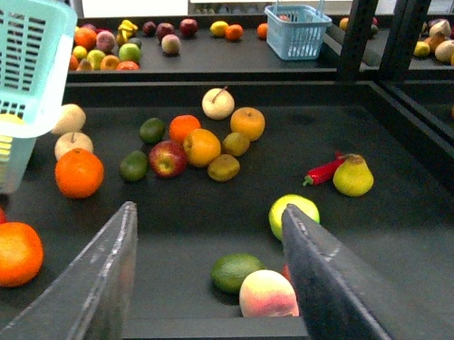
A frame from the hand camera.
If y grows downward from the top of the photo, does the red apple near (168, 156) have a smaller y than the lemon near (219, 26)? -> no
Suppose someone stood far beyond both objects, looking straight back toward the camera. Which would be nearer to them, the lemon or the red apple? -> the lemon
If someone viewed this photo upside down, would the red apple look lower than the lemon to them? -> no
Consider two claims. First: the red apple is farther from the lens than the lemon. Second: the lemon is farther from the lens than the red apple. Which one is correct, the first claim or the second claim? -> the second claim
